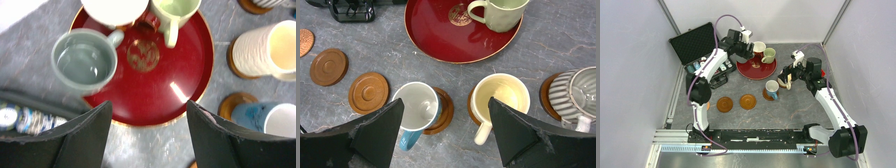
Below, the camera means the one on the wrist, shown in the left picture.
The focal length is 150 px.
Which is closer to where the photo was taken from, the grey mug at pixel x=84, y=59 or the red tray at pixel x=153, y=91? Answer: the grey mug
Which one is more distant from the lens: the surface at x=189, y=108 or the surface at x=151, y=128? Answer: the surface at x=151, y=128
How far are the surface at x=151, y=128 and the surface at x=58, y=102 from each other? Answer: 203 millimeters
